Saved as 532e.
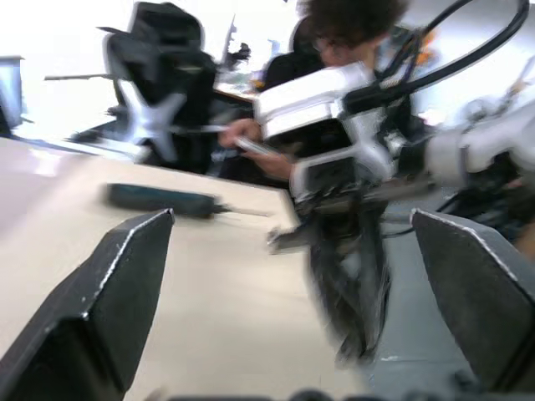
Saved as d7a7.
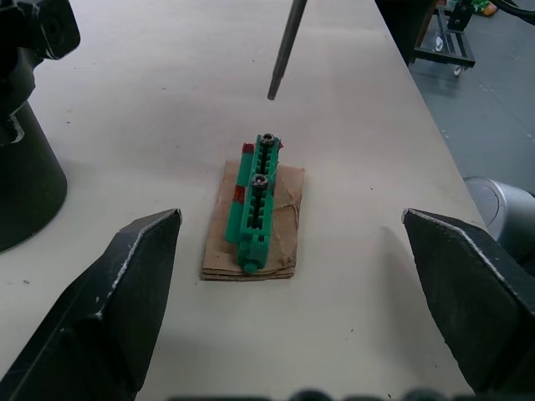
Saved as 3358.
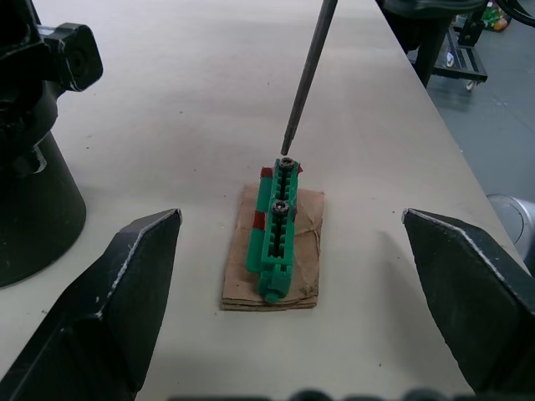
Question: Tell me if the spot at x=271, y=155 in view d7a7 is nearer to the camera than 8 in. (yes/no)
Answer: Yes.

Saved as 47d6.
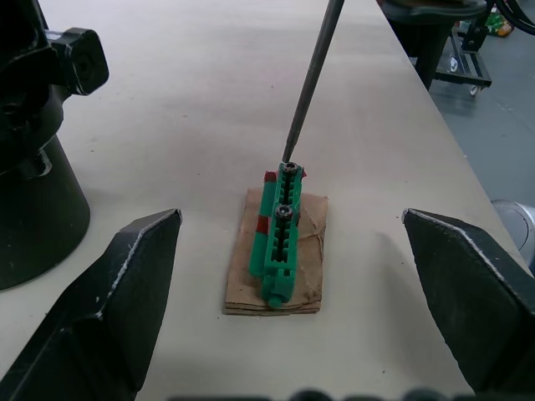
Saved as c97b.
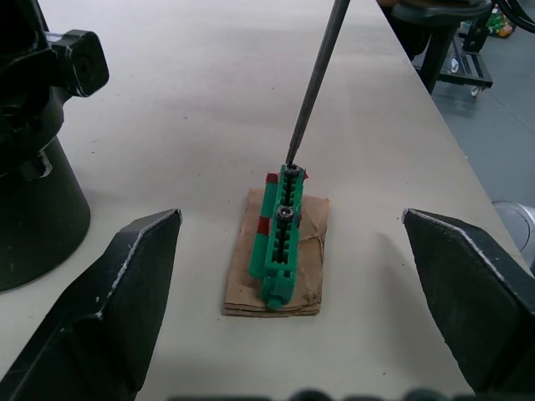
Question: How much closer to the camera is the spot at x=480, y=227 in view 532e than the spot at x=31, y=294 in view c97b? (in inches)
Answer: 0.8 in.

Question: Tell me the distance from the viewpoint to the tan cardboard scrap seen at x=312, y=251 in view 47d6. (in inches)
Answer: 4.3 in.

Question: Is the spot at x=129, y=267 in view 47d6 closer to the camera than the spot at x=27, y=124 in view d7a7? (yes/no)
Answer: Yes.

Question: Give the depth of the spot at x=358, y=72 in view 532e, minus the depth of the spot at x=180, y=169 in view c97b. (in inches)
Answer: 1.3 in.

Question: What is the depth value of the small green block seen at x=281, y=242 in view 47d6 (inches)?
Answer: 3.9 in.

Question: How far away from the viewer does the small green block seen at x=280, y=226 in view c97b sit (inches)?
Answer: 3.9 in.

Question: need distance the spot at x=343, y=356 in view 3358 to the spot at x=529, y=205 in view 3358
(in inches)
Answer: 10.8 in.

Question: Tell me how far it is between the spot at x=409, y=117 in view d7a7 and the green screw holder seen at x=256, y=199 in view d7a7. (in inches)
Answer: 4.4 in.

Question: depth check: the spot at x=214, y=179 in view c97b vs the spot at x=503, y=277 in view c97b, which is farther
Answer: The spot at x=214, y=179 in view c97b.

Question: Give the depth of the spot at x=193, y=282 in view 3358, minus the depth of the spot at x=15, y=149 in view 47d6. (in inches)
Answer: 1.3 in.

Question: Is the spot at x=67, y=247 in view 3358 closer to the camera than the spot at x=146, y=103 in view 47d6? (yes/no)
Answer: Yes.

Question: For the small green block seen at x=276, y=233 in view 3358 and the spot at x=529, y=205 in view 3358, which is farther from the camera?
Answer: The spot at x=529, y=205 in view 3358.

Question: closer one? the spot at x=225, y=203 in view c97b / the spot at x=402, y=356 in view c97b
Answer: The spot at x=402, y=356 in view c97b.

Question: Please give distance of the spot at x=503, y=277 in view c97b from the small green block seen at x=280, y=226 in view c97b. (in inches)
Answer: 2.2 in.

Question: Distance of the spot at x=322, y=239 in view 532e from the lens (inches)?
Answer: 8.3 in.

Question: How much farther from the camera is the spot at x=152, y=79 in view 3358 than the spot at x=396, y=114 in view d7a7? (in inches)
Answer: 1.4 in.

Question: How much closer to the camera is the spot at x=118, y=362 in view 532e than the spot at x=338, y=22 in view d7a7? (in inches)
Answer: 7.7 in.

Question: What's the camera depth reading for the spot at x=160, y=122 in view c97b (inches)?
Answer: 6.8 in.

